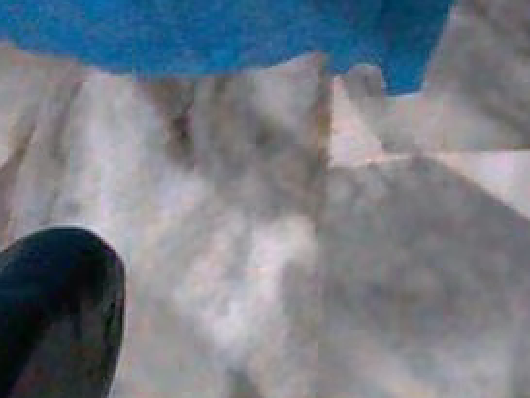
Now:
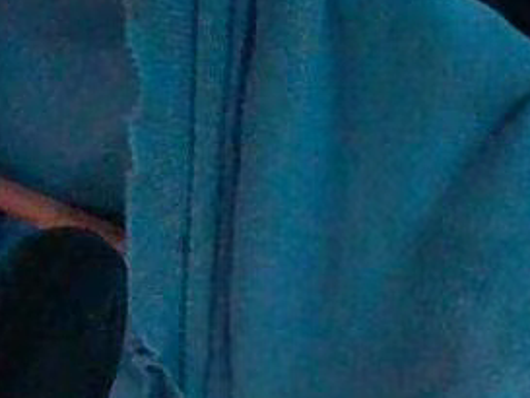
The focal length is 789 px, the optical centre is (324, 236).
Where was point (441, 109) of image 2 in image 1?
out of view
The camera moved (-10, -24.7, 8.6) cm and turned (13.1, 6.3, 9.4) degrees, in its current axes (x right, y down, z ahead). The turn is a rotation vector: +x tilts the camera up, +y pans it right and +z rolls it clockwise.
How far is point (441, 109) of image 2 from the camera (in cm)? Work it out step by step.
Match in image 1: out of view, so can't triangulate
Depth by eye ~ 11.9 cm
